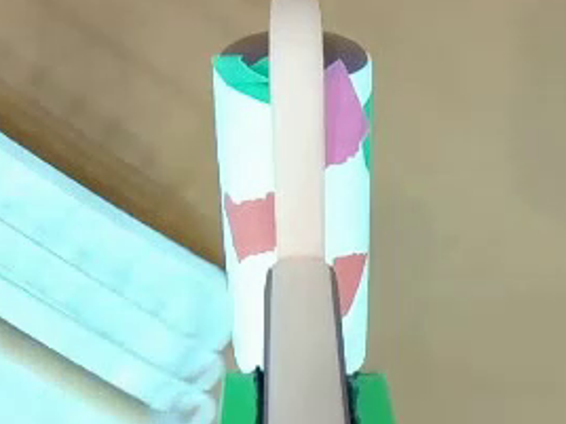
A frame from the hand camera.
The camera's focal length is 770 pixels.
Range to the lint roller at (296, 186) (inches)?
Approx. 6.4 inches

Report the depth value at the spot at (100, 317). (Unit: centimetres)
Approx. 48.3 centimetres

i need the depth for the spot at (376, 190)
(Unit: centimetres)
Approx. 41.0 centimetres

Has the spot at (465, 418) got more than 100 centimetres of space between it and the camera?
No

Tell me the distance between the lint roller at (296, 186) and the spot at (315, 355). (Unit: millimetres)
Approx. 42 millimetres

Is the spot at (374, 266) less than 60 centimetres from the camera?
Yes

